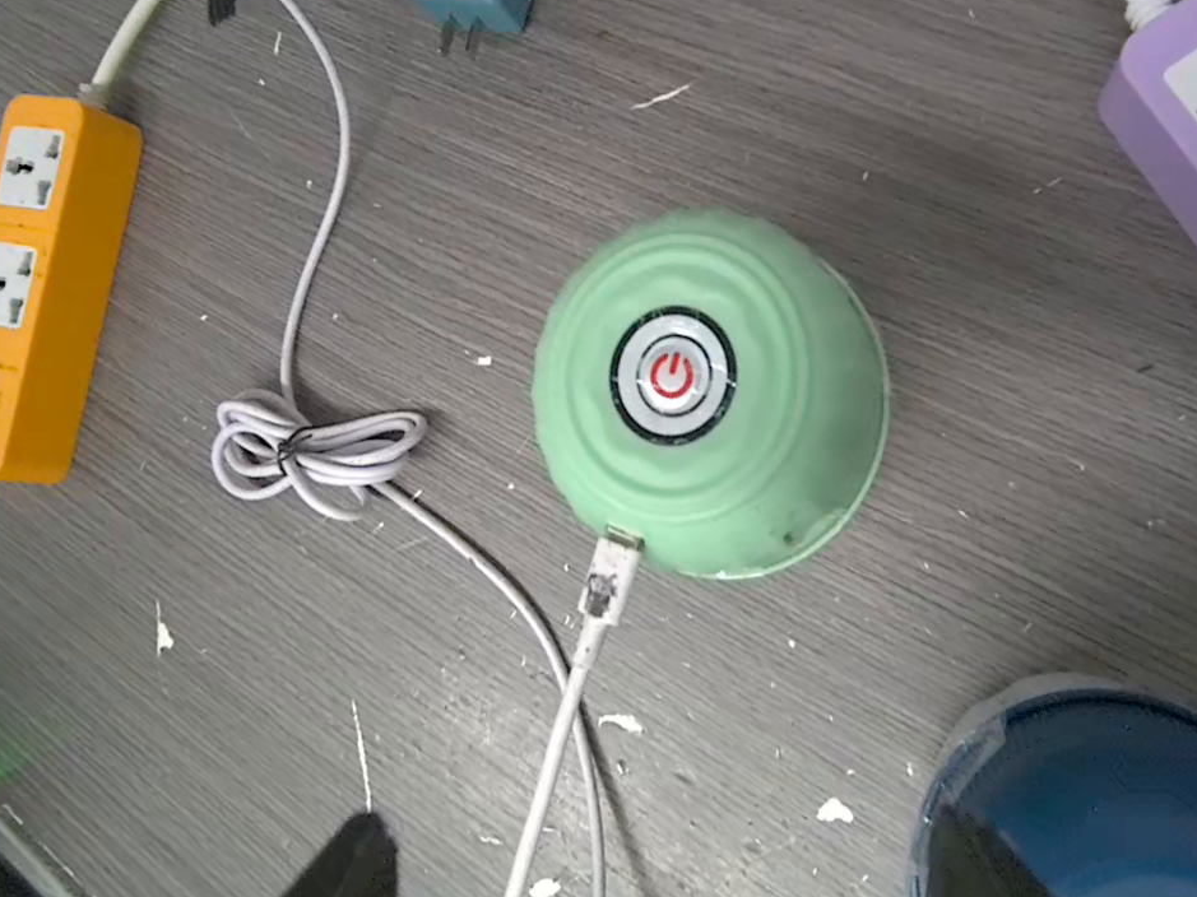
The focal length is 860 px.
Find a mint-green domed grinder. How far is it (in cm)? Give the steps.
Location: (708, 361)
Endpoints: (553, 307), (871, 482)
Size in the image = sqrt((871 - 553)**2 + (482 - 307)**2) = 363 px
Real size ~ 8.3 cm
Distance from the camera = focal length * real size / size in the image = 860 * 8.3 / 363 = 19.7 cm
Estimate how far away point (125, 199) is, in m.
0.39
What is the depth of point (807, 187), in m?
0.30
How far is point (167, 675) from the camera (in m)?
0.36
